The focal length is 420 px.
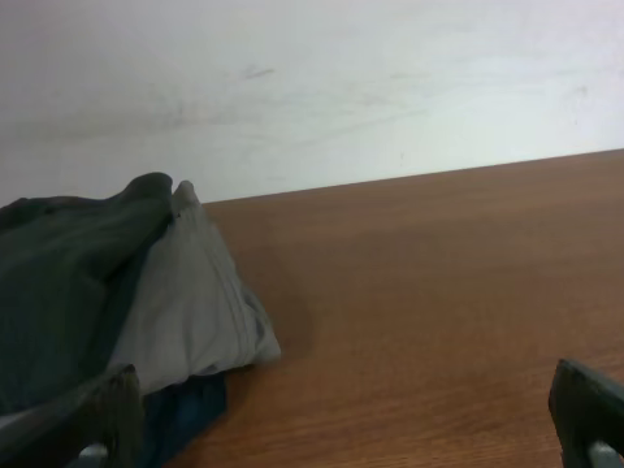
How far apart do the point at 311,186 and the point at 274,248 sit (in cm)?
16.9

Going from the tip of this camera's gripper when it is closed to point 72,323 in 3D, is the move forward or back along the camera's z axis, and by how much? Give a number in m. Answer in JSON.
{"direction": "forward", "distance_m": 0.139}

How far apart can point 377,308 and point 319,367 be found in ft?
0.27

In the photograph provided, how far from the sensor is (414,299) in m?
0.38

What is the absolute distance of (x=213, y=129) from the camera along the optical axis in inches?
23.02

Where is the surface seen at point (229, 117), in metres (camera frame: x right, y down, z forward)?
(-0.109, -0.156, 0.577)

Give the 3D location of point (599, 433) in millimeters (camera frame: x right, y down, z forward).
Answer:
(54, 37, 73)

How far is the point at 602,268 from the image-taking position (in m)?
0.38

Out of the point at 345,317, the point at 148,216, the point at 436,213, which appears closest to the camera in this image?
the point at 148,216

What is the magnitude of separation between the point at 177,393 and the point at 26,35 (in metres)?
0.49

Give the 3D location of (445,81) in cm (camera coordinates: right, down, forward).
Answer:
(18.1, -20.8, 55.8)

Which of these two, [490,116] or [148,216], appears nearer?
[148,216]

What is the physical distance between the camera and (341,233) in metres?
0.50

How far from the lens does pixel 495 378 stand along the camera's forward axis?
290 millimetres

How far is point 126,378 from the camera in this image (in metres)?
0.09

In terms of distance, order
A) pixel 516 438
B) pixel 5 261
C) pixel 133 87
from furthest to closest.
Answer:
pixel 133 87 > pixel 5 261 > pixel 516 438

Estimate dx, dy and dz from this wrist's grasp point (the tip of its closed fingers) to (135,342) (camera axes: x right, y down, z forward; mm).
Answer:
(-111, 30, 165)

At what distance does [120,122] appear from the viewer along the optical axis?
579mm

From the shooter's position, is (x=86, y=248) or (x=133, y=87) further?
(x=133, y=87)

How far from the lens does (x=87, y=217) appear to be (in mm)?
336

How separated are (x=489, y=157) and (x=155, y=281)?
1.666 ft

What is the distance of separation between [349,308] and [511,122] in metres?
0.40

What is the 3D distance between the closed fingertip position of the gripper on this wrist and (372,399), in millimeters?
216

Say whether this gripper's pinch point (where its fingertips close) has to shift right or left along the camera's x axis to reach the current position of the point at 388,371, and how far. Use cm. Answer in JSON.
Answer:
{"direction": "right", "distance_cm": 4.9}

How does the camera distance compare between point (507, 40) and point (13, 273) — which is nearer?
point (13, 273)

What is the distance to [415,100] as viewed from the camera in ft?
1.87

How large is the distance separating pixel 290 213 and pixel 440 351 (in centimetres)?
30.2
